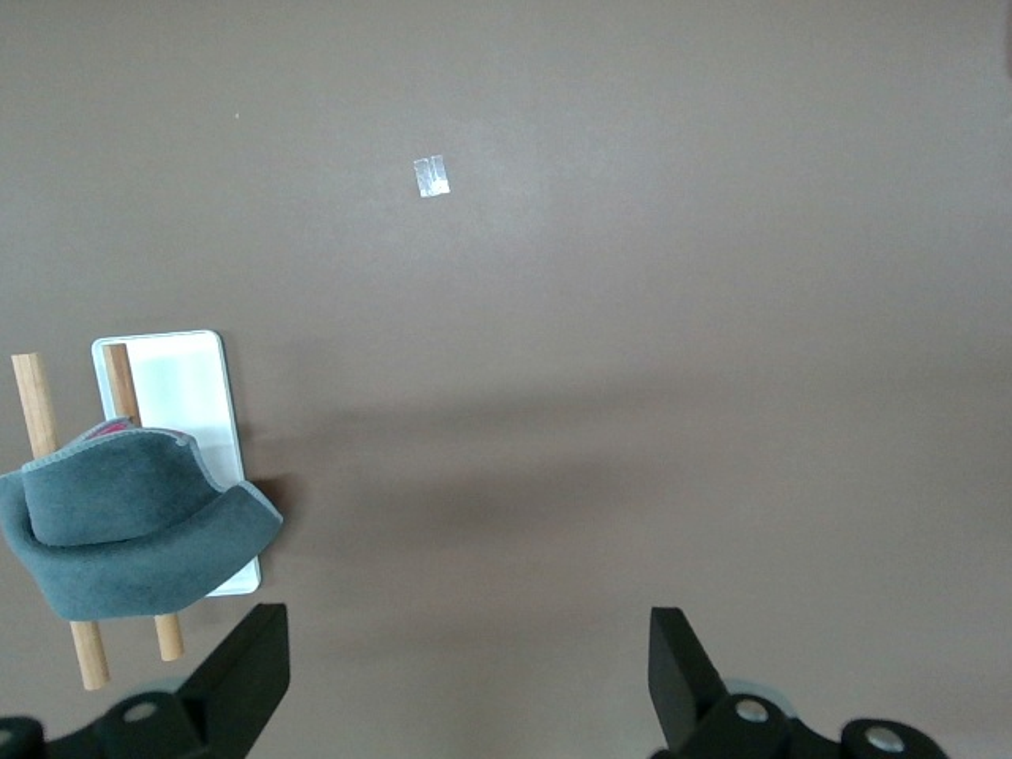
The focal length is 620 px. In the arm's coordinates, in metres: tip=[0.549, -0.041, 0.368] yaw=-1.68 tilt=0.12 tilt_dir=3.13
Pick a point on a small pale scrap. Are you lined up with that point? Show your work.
Small pale scrap: at (430, 169)
Spot straight below the gripper: (493, 369)
Gap right in the picture ≈ -0.048 m
Gap up in the picture ≈ 0.167 m
Picture right, in the arm's axes = (cos(yaw), sin(yaw)) = (cos(-1.68), sin(-1.68)) = (-0.109, -0.994)
Picture up, in the arm's axes = (-sin(yaw), cos(yaw)) = (0.994, -0.109)
Move = gap right · picture right + gap up · picture up = -0.048 · (-0.109, -0.994) + 0.167 · (0.994, -0.109) = (0.171, 0.030) m
New position = tip + move = (0.549, -0.041) + (0.171, 0.030) = (0.720, -0.011) m
Length of the move = √(0.171² + 0.030²) = 0.174 m
Lined up (within 0.02 m)? 0.174 ≥ 0.02, so no
